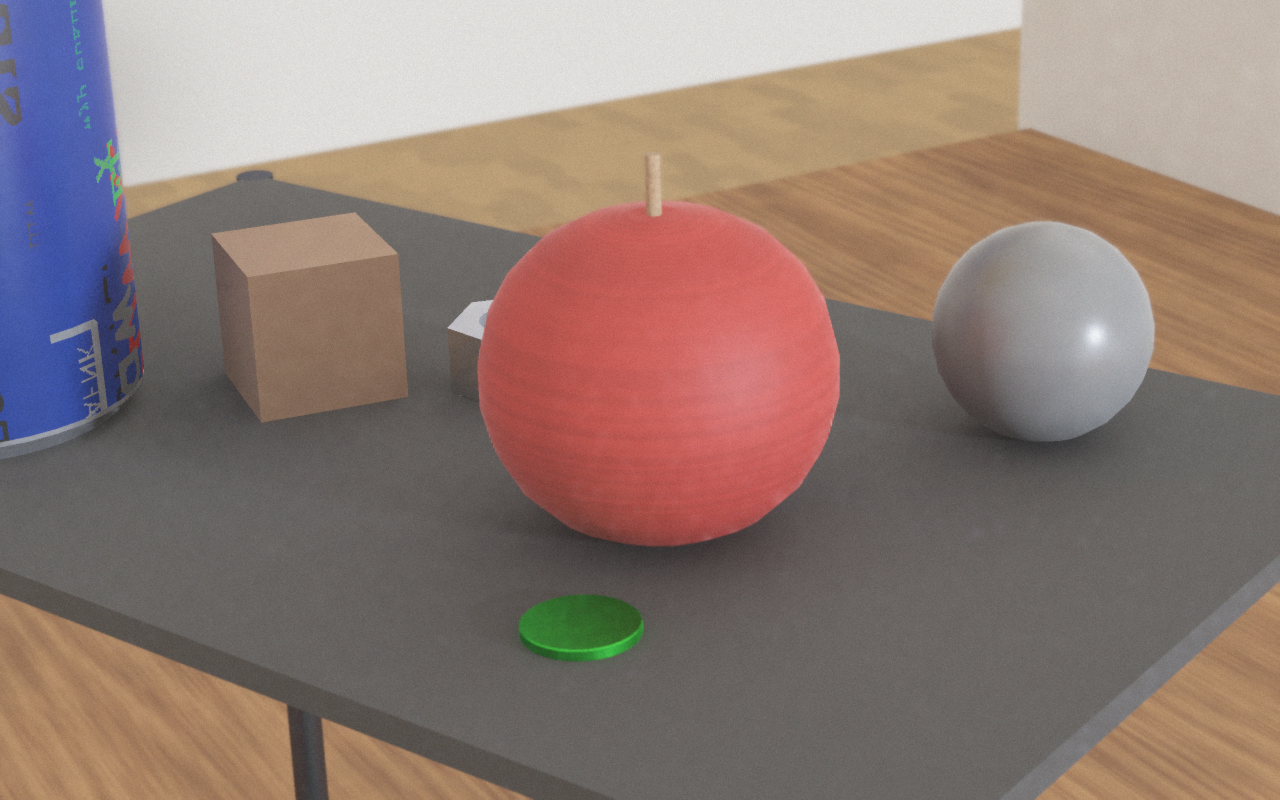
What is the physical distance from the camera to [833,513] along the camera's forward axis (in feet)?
1.381

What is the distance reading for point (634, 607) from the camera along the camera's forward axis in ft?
1.265

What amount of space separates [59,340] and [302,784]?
0.262 meters

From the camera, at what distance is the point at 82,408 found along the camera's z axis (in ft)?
1.500

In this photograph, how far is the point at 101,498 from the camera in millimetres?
436

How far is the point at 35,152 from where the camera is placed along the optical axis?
436mm

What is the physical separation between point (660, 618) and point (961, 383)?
82 mm

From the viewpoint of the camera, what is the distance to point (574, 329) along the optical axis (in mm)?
383

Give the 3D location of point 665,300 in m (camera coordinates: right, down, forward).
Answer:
(0.004, -0.015, 0.381)

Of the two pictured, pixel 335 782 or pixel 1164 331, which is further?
pixel 1164 331

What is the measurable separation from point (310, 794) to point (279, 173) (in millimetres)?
4034

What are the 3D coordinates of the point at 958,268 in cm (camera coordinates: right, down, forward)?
(5.7, -2.4, 43.9)

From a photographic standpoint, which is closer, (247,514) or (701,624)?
(701,624)

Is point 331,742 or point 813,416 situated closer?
point 813,416

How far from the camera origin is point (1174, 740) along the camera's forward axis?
0.841 metres

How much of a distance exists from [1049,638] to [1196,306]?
89.6cm

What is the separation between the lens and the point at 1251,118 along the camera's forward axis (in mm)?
1377
